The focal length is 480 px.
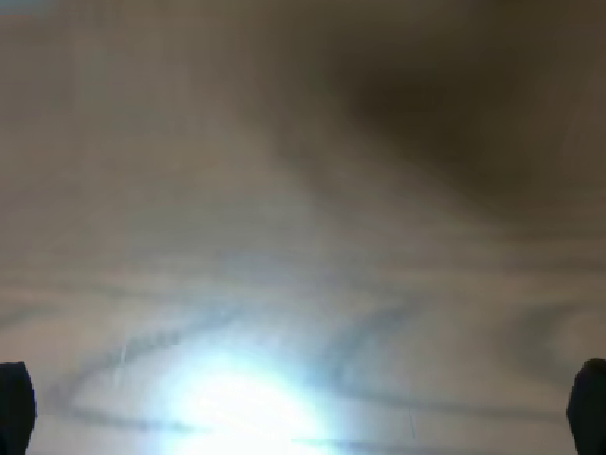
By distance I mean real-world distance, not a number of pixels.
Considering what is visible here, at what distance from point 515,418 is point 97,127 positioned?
9.92 inches

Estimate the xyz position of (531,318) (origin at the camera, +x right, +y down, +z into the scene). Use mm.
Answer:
(110, 44, 227)

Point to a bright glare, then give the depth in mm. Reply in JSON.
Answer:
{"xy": [236, 424], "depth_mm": 238}

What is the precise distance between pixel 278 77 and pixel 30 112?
0.424 ft

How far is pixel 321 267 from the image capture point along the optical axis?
23.5 centimetres

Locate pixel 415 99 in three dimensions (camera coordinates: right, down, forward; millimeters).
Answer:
(55, -62, 231)

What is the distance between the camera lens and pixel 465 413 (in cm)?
22.9

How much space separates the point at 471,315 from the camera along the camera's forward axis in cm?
22.9

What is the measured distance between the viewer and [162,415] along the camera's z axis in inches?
9.48

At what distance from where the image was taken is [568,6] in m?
0.226

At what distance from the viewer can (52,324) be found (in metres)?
0.245

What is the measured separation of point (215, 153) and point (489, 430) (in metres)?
0.190

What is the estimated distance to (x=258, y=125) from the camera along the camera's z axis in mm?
237

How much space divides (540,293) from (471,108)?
95 mm

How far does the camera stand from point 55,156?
0.245 meters
